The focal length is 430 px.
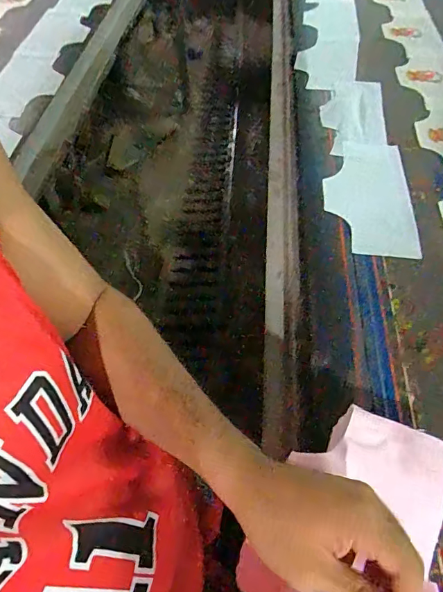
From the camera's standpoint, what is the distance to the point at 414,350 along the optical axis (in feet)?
1.86

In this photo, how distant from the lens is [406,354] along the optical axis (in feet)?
1.85

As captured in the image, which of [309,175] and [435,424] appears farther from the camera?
[309,175]

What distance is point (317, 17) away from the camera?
1.30 metres

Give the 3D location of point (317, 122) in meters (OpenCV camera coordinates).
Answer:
(0.212, -0.374, 0.934)

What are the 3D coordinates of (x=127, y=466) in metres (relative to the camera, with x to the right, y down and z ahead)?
(-0.077, 0.143, 0.356)

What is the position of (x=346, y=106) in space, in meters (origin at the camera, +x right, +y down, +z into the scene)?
(0.281, -0.418, 0.953)

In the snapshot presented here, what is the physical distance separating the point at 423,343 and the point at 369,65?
1002mm

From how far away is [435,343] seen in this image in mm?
571

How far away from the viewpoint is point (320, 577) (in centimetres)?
25.6

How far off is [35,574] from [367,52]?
1.40 meters

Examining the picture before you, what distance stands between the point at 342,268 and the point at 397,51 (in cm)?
86.3

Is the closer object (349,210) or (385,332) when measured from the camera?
(385,332)

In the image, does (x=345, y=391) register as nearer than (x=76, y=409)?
No

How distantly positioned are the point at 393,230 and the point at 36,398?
63.3 cm

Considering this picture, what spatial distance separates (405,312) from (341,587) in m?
0.43

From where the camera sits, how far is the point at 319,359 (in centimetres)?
57.7

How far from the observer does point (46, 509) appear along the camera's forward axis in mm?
252

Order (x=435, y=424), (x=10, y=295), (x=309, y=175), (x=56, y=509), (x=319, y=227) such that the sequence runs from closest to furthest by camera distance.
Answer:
(x=10, y=295), (x=56, y=509), (x=435, y=424), (x=319, y=227), (x=309, y=175)

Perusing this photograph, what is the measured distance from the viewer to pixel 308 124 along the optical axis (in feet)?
3.06

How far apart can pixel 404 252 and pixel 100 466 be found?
22.47 inches

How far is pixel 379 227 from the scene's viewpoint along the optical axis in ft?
2.37

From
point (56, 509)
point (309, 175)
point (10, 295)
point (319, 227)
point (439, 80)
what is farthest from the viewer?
point (439, 80)
